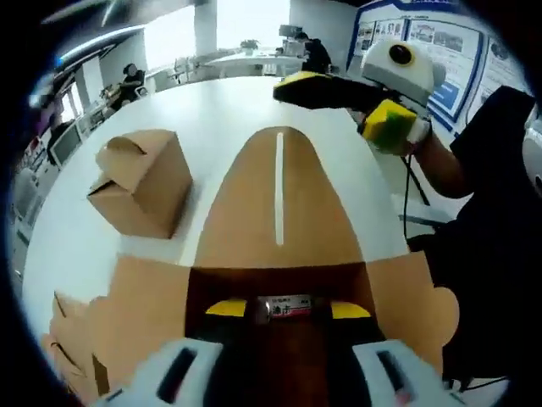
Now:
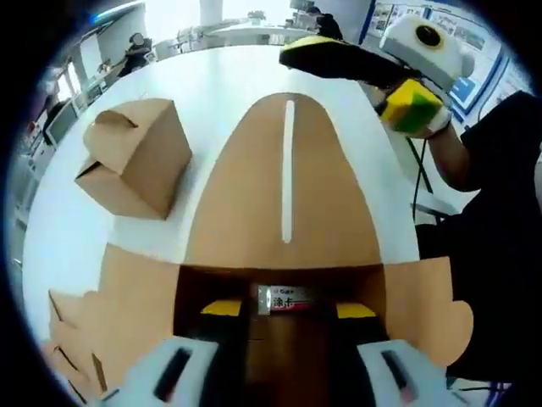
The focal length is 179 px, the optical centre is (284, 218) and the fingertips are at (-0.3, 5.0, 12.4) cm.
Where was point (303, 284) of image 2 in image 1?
[297, 290]
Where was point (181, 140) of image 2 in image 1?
[184, 168]
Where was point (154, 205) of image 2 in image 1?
[161, 224]
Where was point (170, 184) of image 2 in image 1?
[174, 207]
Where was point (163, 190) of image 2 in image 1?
[169, 211]
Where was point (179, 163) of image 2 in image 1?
[182, 189]
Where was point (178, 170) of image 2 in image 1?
[181, 196]
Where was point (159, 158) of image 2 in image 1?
[165, 183]
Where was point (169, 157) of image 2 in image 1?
[174, 183]
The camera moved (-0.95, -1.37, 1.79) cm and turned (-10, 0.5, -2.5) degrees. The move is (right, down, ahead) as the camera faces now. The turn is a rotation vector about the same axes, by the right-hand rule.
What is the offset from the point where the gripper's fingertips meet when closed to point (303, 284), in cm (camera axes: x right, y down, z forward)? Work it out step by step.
In image 1: (297, 290)
Lens distortion: small
Without the rotation = (297, 290) rotated by (10, -0.5, 2.5) degrees = (292, 256)
Parallax in y = 256 − 284 = -28 px
Pixels from centre = 256 − 218 = 38 px
Depth = (focal length × move down − pixels from centre × move ahead) / parallax = (179 × (-1.37) − 38 × 1.79) / (-28) = (-245.23 − 68.02) / (-28) = -313.25 / (-28) = 11.2 cm
Right of the camera ≈ 1.3 cm
Down from the camera ≈ 4.4 cm
From the fingertips = (right, down, depth) − fingertips = (1.3, 4.4, 11.2) − (-0.3, 5.0, 12.4) = (1.6, -0.6, -1.2) cm
Is that point where the fingertips would close? yes
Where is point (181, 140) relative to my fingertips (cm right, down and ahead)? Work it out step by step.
In image 1: (184, 168)
Lens distortion: too large to triangulate
Depth ≈ 16.2 cm
Right of the camera ≈ -11.5 cm
Down from the camera ≈ -8.7 cm
From the fingertips = (right, down, depth) − fingertips = (-11.5, -8.7, 16.2) − (-0.3, 5.0, 12.4) = (-11.2, -13.7, 3.8) cm
Is that point where the fingertips would close? no
